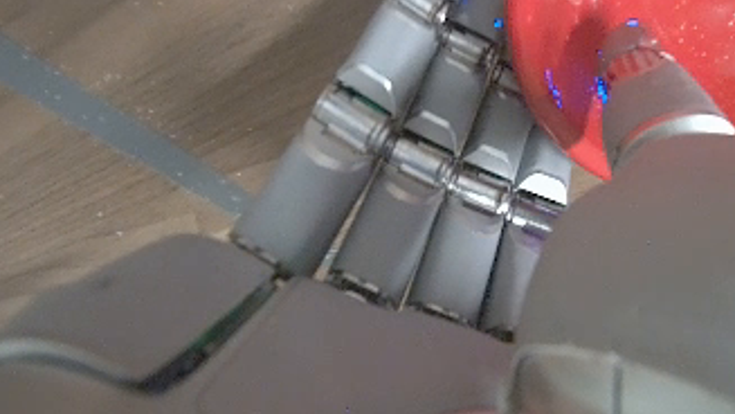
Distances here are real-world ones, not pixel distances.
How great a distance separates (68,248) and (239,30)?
15.7 centimetres

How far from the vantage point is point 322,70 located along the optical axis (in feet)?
0.58

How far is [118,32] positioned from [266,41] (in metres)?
0.04

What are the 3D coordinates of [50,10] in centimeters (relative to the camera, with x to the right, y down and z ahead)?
(-8.8, -5.3, 16.4)

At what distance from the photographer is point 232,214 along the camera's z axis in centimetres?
24.7

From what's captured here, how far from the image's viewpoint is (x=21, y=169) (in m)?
0.22

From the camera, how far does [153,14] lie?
0.16 metres

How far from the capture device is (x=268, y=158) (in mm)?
215

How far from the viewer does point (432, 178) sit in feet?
0.35

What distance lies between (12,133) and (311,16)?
11.9 centimetres

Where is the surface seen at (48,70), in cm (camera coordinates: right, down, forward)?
(-9.8, -4.0, 18.2)

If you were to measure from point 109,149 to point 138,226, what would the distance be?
0.05 metres

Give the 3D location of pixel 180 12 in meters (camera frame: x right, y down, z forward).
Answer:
(-0.053, -0.054, 0.162)

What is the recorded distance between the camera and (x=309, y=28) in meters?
0.16

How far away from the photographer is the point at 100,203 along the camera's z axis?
0.786ft

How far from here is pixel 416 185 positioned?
0.11 m
